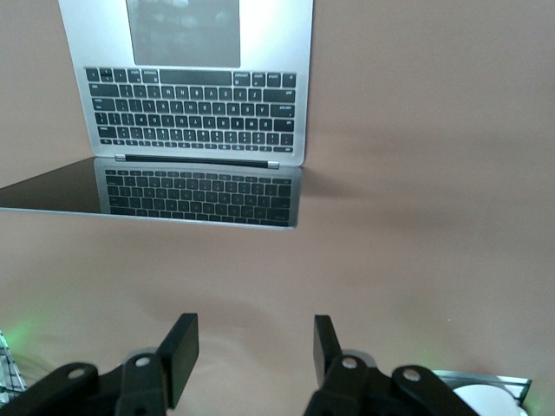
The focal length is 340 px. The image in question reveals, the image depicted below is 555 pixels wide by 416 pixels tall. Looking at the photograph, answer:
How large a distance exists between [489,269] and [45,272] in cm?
74.3

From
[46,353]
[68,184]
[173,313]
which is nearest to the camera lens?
[68,184]

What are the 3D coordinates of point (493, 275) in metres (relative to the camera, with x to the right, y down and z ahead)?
(0.333, 0.102, 0.517)

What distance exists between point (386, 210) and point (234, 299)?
0.963 feet

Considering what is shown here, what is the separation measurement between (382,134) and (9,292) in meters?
0.711

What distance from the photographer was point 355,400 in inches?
3.52

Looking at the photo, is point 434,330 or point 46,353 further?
point 46,353

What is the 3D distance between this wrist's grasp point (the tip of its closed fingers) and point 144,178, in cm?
30.8

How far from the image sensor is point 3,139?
486mm

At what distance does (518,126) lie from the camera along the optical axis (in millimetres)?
423

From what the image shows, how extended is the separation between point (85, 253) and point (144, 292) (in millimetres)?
118

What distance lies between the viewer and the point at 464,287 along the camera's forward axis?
0.531 meters

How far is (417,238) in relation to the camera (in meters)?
0.501

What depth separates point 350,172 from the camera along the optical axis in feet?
1.528

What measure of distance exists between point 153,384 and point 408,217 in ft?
1.474

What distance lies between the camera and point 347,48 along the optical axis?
401 mm

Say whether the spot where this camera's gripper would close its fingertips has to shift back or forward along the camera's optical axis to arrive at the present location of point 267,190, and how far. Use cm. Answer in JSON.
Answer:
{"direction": "forward", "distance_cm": 21.6}

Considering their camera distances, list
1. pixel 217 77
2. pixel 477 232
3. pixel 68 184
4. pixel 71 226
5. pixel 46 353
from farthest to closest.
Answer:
pixel 46 353
pixel 71 226
pixel 477 232
pixel 217 77
pixel 68 184

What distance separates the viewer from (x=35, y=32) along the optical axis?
0.420 m

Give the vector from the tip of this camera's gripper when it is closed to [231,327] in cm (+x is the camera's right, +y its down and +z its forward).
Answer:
(-7.6, 15.4, 44.2)

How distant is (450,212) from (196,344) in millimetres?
432

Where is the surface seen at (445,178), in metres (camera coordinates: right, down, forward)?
(0.228, -0.042, 0.459)

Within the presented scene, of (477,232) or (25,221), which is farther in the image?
(25,221)

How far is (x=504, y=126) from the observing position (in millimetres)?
424

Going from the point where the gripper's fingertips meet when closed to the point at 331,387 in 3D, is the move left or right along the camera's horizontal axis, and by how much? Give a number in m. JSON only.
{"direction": "right", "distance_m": 0.026}

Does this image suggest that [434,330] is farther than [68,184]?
Yes

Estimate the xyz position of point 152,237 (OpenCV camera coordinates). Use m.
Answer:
(-0.205, 0.044, 0.538)
